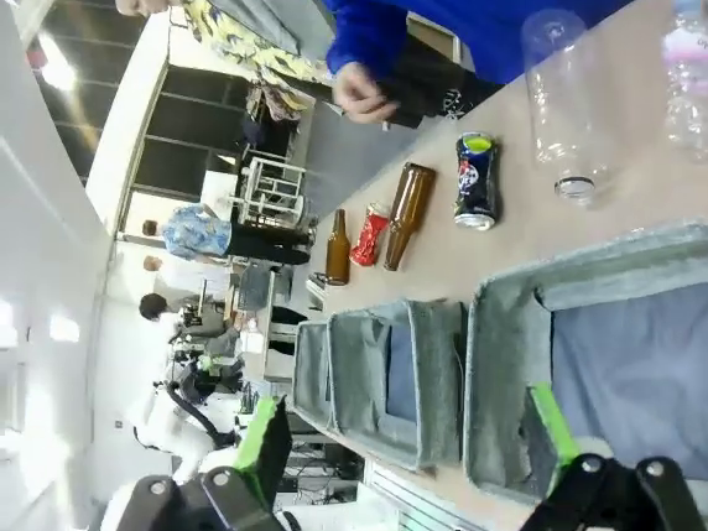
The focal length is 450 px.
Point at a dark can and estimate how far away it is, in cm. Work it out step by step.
Pixel: (474, 183)
Opposite edges: (477, 133), (477, 229)
Size in the image = 229 - 133 = 96 px
Actual size ≈ 13.2 cm
Distance from the camera = focal length · actual size / size in the image = 450 · 13.2 / 96 = 61.9 cm
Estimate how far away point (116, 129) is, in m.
5.098
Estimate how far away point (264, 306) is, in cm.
239.7
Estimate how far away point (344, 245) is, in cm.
106.9
